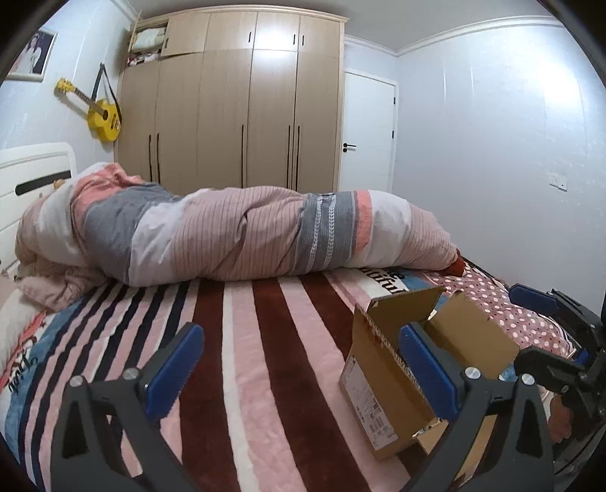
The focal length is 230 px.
depth at the pink-and-maroon striped blanket at (242, 340):
424 mm
additional distance the point at (215, 102) beyond the point at (411, 206):
920 mm
distance from the pink-and-maroon striped blanket at (242, 340) to the point at (215, 102):
1988 mm
depth of the point at (360, 157):
2654 mm
farther of the point at (344, 446) and the point at (342, 268):
the point at (342, 268)
depth to the point at (113, 169):
563 mm
